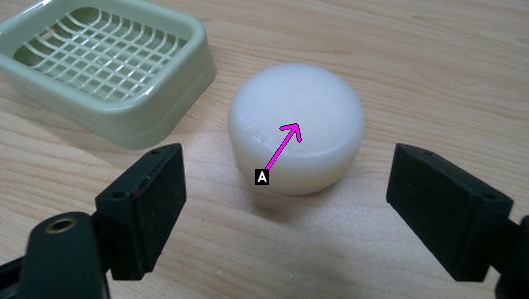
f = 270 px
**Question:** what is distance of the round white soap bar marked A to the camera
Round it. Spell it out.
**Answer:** five inches

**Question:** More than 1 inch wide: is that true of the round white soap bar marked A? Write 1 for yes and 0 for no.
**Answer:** 1

